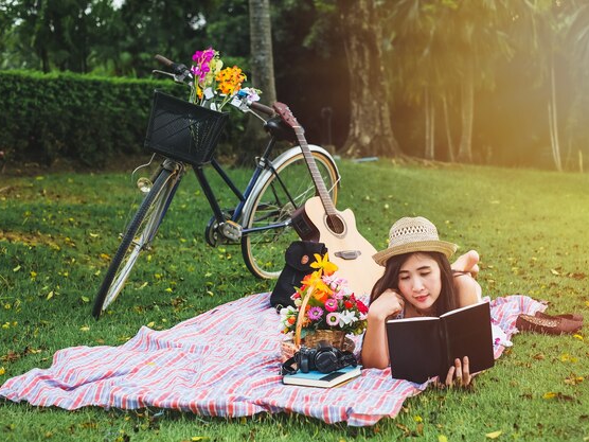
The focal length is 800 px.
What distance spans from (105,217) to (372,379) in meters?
6.21

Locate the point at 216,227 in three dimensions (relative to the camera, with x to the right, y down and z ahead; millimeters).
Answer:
(-620, 51, 6395)

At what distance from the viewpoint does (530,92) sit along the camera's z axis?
27.0 m

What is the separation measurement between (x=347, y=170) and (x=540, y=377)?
31.7 feet

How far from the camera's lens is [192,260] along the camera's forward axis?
8.17 meters

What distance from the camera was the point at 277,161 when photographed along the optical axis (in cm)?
667

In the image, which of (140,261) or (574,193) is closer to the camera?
(140,261)

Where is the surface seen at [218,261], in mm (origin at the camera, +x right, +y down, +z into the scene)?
(-768, 408, 8150)

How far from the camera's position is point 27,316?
20.2ft

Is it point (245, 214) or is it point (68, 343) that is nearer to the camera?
point (68, 343)

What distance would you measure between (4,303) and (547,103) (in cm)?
2378

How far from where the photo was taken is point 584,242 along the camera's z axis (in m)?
9.55

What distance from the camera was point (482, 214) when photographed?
1191 centimetres

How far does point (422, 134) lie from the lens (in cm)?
2818

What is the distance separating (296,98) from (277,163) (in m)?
20.6

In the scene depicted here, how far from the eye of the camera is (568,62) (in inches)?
974

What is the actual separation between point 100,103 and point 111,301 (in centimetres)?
860

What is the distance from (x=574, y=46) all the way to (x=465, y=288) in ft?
68.8

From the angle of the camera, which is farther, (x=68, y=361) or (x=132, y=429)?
(x=68, y=361)

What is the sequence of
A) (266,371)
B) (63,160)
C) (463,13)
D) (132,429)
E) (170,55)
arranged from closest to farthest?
(132,429) → (266,371) → (63,160) → (463,13) → (170,55)

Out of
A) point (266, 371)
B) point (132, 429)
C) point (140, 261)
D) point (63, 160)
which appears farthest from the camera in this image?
point (63, 160)

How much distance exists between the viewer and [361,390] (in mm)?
4106

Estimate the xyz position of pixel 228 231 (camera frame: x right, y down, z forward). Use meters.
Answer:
(-0.53, 0.08, 6.37)
